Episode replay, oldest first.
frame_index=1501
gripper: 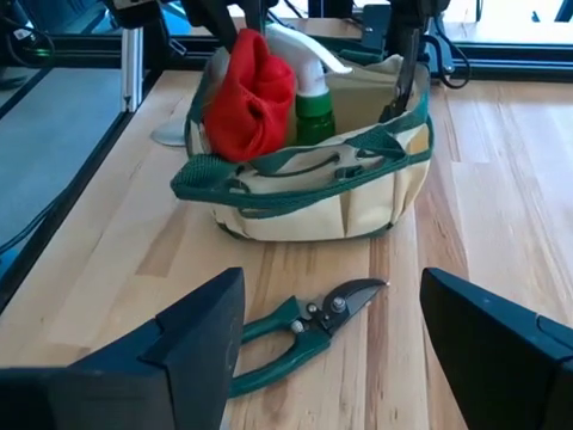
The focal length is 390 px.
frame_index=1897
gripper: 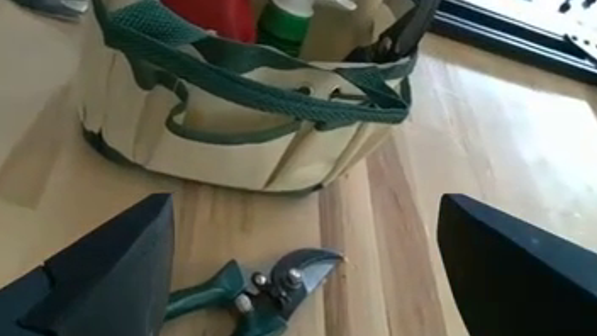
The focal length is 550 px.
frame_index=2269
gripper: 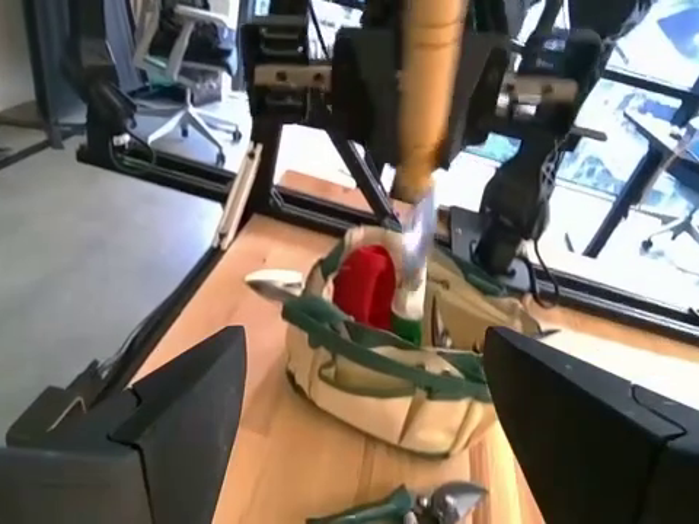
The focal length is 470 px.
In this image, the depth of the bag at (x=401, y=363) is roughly 339 millimetres.
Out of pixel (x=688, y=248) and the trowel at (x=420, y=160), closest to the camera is the trowel at (x=420, y=160).
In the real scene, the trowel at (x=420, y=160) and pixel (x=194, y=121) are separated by 2896 millimetres, point to point.
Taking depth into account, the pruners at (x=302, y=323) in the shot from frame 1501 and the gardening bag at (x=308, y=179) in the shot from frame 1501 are 114 millimetres apart.
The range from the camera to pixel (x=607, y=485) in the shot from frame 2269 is 70 millimetres.
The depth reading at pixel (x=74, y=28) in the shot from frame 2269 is 587 millimetres.
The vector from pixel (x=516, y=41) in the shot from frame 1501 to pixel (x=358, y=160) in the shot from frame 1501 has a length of 469 millimetres.
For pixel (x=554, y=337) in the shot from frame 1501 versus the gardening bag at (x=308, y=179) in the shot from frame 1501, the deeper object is the gardening bag at (x=308, y=179) in the shot from frame 1501.
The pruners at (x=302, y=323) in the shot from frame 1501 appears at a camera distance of 307 millimetres.
